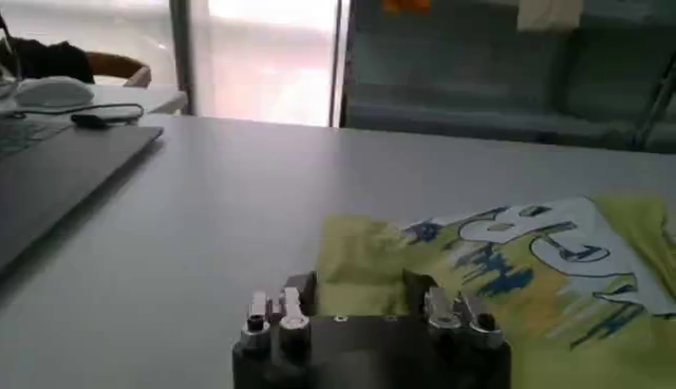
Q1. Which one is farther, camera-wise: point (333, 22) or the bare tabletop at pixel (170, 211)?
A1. point (333, 22)

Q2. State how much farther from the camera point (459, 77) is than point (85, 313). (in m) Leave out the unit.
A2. 1.25

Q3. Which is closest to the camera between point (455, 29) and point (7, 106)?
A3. point (7, 106)

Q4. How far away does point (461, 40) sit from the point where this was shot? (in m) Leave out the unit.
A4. 1.37

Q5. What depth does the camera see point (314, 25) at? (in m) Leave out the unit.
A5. 1.52

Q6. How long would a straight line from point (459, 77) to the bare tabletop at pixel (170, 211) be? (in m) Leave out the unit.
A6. 1.40

